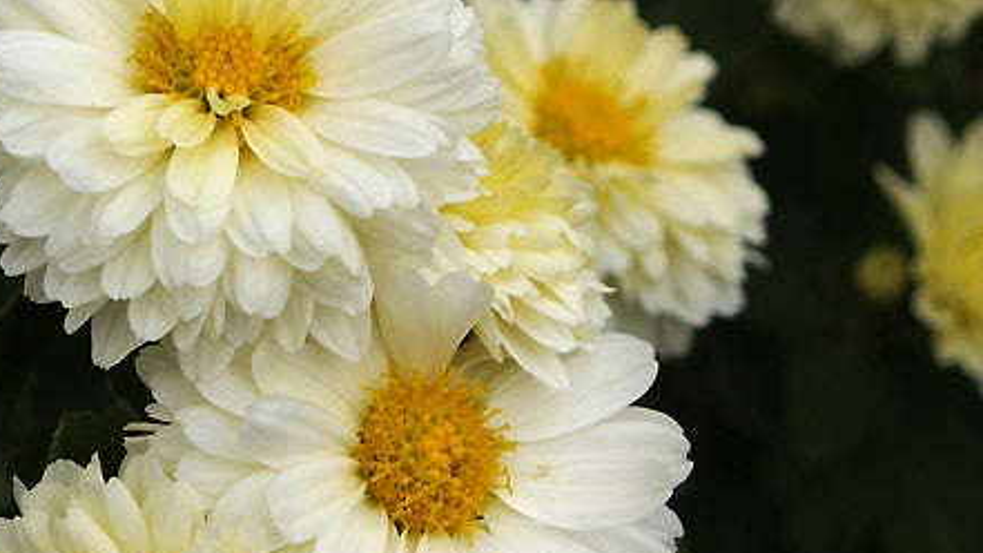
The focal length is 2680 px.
The z-distance from the camera to the surface at <551, 18> is 27.2 cm.
By my estimate, the surface at <402, 315> is 22.3 cm from the camera.
The estimated depth of the yellow disc floret at <221, 65> from the camera is 22.1 cm.
Relative to the camera, the white daisy-like flower at <210, 108> sits at a depth of 21.9 cm.
The depth at the surface at <640, 221> is 25.5 cm.
Measured point to point, the surface at <402, 315> and the white daisy-like flower at <210, 108> are 2.4 cm apart.
